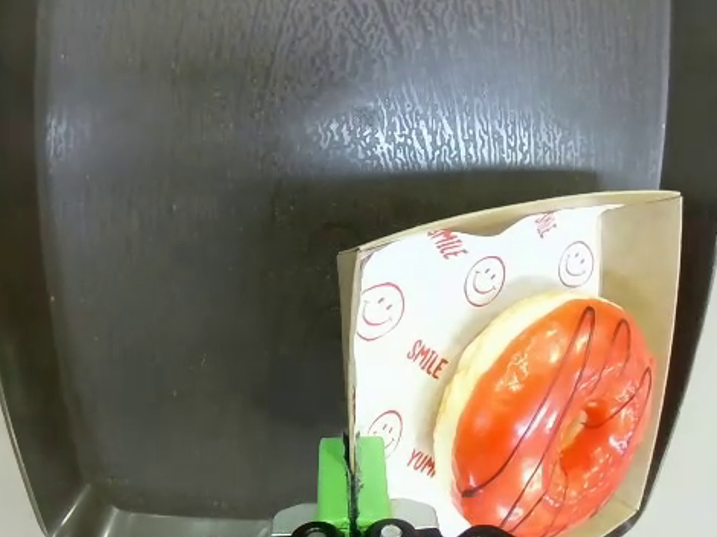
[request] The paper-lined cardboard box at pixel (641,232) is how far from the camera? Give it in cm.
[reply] 18.3 cm
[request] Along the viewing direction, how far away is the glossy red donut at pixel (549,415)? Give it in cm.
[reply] 16.6 cm
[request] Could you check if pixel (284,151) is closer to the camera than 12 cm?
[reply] no
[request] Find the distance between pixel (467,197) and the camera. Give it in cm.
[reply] 20.3 cm
